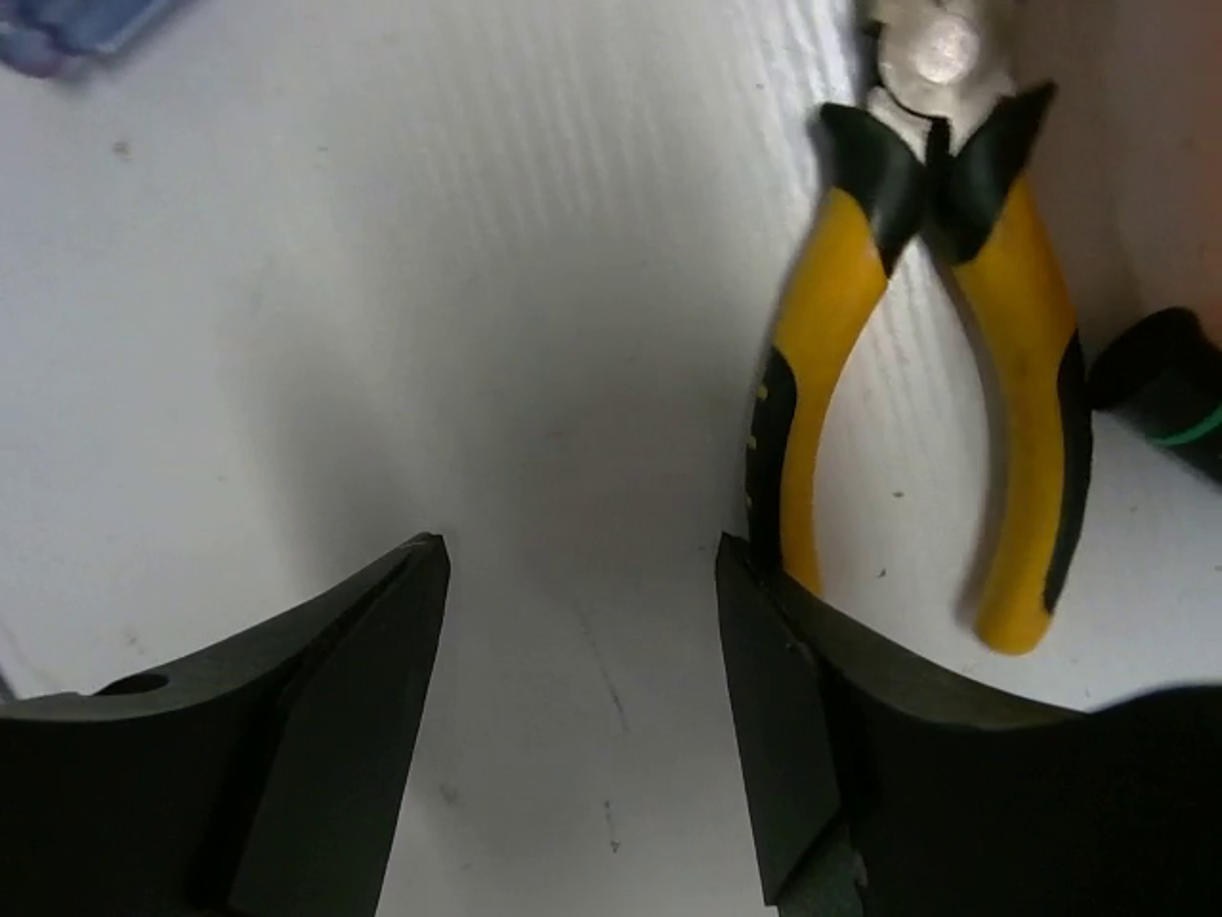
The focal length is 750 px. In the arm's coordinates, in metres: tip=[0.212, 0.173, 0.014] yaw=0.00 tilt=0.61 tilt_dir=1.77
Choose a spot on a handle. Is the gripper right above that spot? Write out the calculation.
Handle: pixel (1007, 272)
Where the gripper would land: (584, 542)
Gap right in the image ~ 0.071 m
Gap up in the image ~ 0.056 m
Image right, in the arm's axes = (cos(yaw), sin(yaw)) = (cos(0.00), sin(0.00)) = (1.000, 0.000)
Image up, in the arm's axes = (-sin(yaw), cos(yaw)) = (0.000, 1.000)
Move = gap right * image right + gap up * image up = 0.071 * (1.000, 0.000) + 0.056 * (0.000, 1.000) = (0.071, 0.056) m
New position = tip + move = (0.212, 0.173) + (0.071, 0.056) = (0.283, 0.229) m
Distance to move = sqrt(0.071**2 + 0.056**2) = 0.090 m
Lined up (within 0.02 m)? 0.090 >= 0.02, so no
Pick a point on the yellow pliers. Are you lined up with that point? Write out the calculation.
Yellow pliers: pixel (936, 148)
Where the gripper would land: (584, 542)
Gap right in the image ~ 0.058 m
Gap up in the image ~ 0.074 m
Image right, in the arm's axes = (cos(yaw), sin(yaw)) = (cos(0.00), sin(0.00)) = (1.000, 0.000)
Image up, in the arm's axes = (-sin(yaw), cos(yaw)) = (0.000, 1.000)
Move = gap right * image right + gap up * image up = 0.058 * (1.000, 0.000) + 0.074 * (0.000, 1.000) = (0.058, 0.074) m
New position = tip + move = (0.212, 0.173) + (0.058, 0.074) = (0.270, 0.247) m
Distance to move = sqrt(0.058**2 + 0.074**2) = 0.094 m
Lined up (within 0.02 m)? 0.094 >= 0.02, so no
